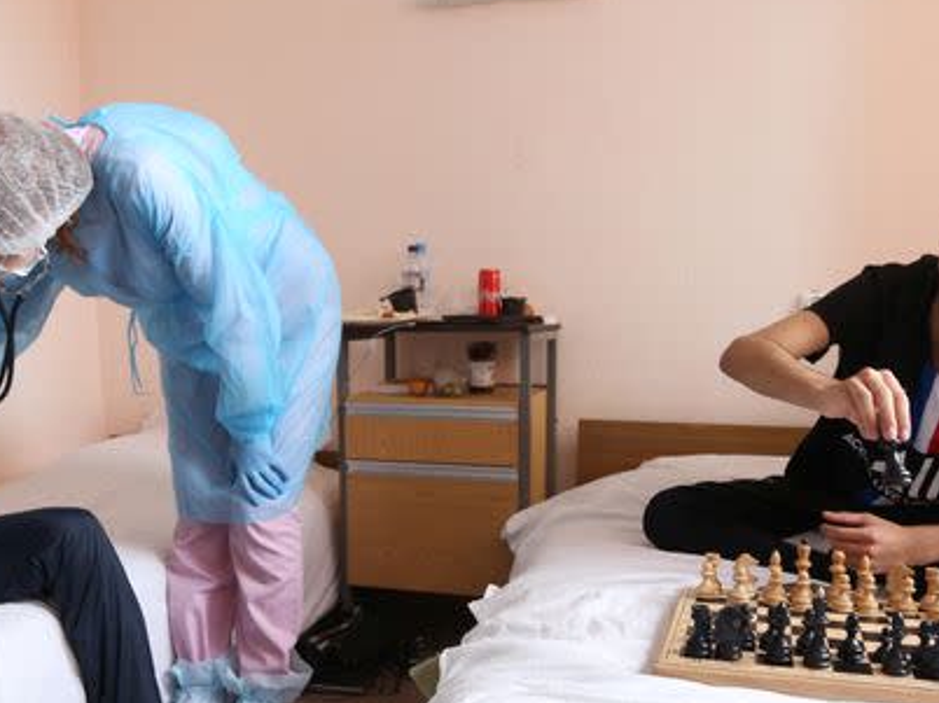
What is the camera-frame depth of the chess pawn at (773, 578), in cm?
128.9
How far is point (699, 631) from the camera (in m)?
1.188
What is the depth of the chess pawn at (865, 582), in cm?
129.7
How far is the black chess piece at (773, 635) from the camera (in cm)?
115.7
